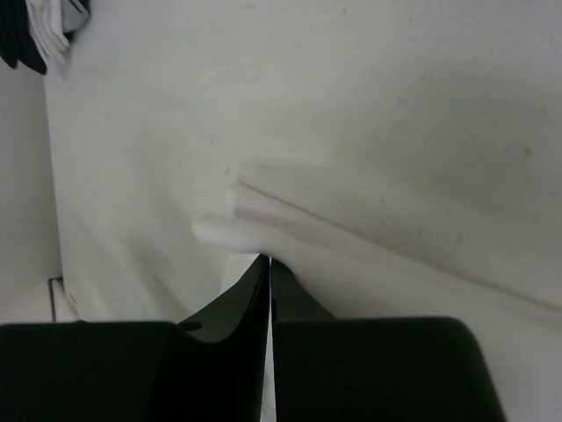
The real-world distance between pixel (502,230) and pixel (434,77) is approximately 5.5 cm.
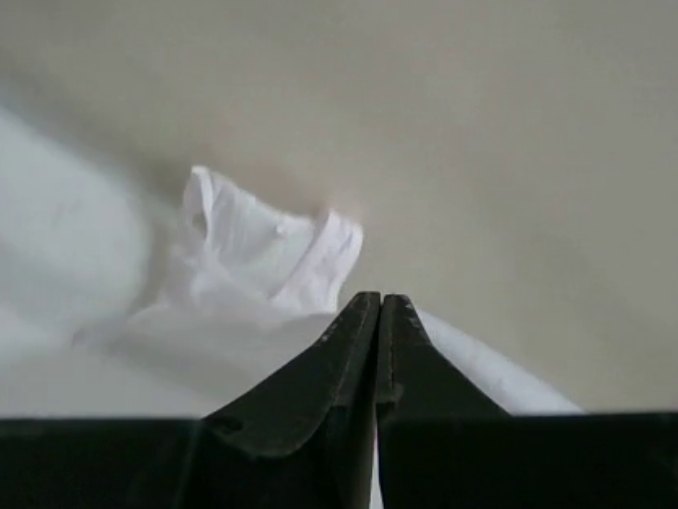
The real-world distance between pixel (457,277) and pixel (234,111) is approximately 31.9 cm.
